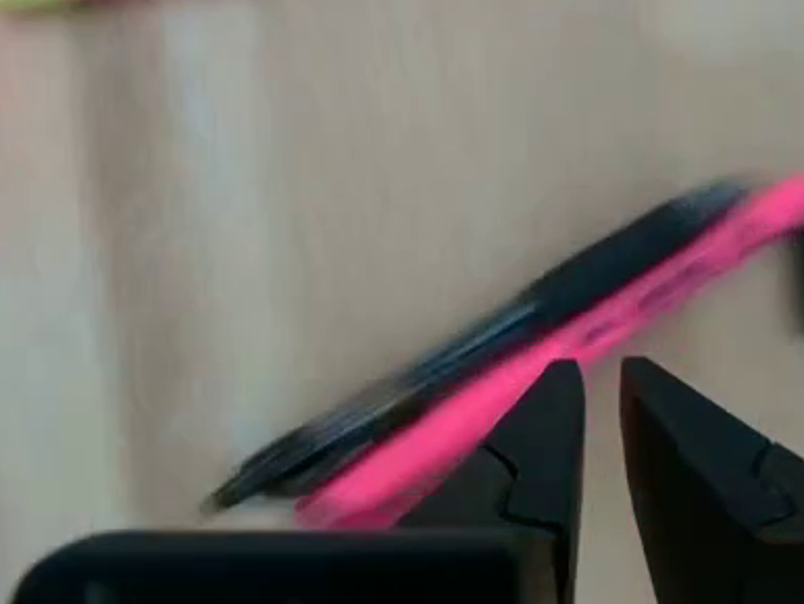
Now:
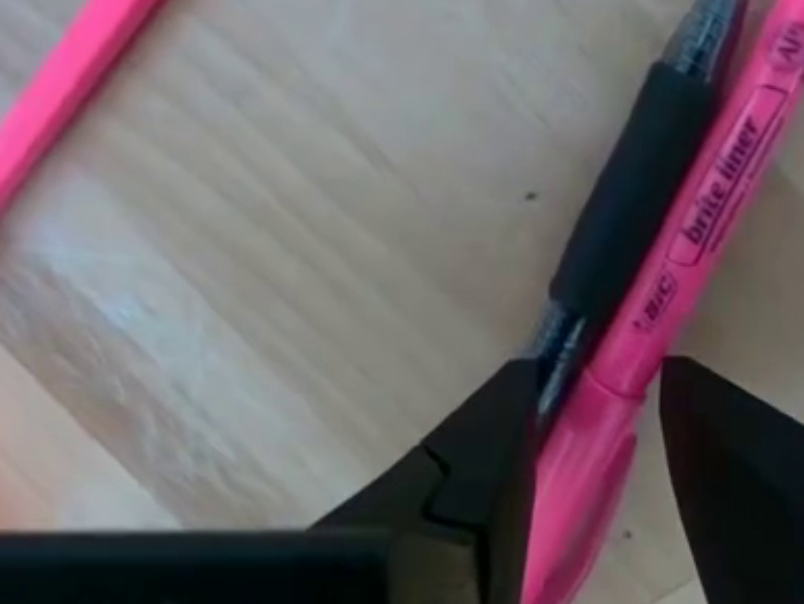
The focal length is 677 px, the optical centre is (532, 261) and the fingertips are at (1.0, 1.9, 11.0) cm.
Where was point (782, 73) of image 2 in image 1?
[732, 245]
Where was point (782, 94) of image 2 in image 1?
[726, 255]
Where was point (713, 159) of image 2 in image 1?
[671, 268]
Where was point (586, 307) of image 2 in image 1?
[546, 313]
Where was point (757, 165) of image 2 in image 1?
[693, 287]
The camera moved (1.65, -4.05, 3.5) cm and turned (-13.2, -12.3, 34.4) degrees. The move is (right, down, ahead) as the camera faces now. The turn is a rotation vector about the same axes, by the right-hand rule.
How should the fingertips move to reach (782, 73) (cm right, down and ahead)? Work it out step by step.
Match in image 1: (732, 245)
Lens distortion: small
Without the rotation = (732, 245) rotated by (13.2, 12.3, -34.4) degrees = (809, -90)
Parallax in y = -90 − 73 = -163 px
Pixels from centre = -90 − 261 = -351 px
Depth = (focal length × move down − pixels from centre × move ahead) ÷ parallax = (677 × (-4.05) − (-351) × 3.5) ÷ (-163) = (-2741.85 − (-1228.5)) ÷ (-163) = -1513.35 ÷ (-163) = 9.3 cm
Right of the camera = (x − centre x) × depth ÷ focal length = (782 − 532) × 9.3 ÷ 677 = 3.4 cm
Down from the camera = (y − centre y) × depth ÷ focal length = (73 − 261) × 9.3 ÷ 677 = -2.6 cm
Offset = (right, down, depth) − fingertips = (3.4, -2.6, 9.3) − (1.0, 1.9, 11.0) = (2.4, -4.5, -1.7) cm
If I closed now, would that point be between the fingertips? no
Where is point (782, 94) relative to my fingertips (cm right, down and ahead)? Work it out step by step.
Match in image 1: (726, 255)
Lens distortion: small
Without the rotation = (726, 255) rotated by (13.2, 12.3, -34.4) degrees = (809, -75)
Parallax in y = -75 − 94 = -169 px
Pixels from centre = -75 − 261 = -336 px
Depth = (focal length × move down − pixels from centre × move ahead) ÷ parallax = (677 × (-4.05) − (-336) × 3.5) ÷ (-169) = (-2741.85 − (-1176)) ÷ (-169) = -1565.85 ÷ (-169) = 9.3 cm
Right of the camera = (x − centre x) × depth ÷ focal length = (782 − 532) × 9.3 ÷ 677 = 3.4 cm
Down from the camera = (y − centre y) × depth ÷ focal length = (94 − 261) × 9.3 ÷ 677 = -2.3 cm
Offset = (right, down, depth) − fingertips = (3.4, -2.3, 9.3) − (1.0, 1.9, 11.0) = (2.4, -4.2, -1.7) cm
If I closed now, would that point be between the fingertips? no
